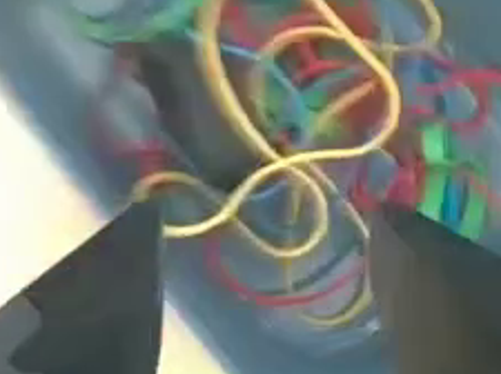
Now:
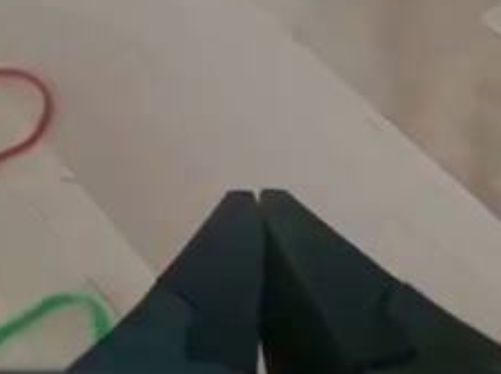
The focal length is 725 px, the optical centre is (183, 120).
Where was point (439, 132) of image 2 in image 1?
out of view
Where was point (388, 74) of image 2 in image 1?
out of view
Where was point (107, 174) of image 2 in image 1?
out of view
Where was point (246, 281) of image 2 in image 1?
on the gripper
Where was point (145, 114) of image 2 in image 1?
out of view
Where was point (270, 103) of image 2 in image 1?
out of view
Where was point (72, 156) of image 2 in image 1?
out of view
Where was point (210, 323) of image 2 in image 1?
on the gripper
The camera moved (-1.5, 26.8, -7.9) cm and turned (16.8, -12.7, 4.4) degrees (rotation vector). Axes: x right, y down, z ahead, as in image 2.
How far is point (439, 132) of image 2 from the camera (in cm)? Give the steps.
Match in image 1: out of view, so can't triangulate
Depth by eye ≈ 23.7 cm
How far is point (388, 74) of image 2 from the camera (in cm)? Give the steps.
Match in image 1: out of view, so can't triangulate
Depth by eye ≈ 24.8 cm
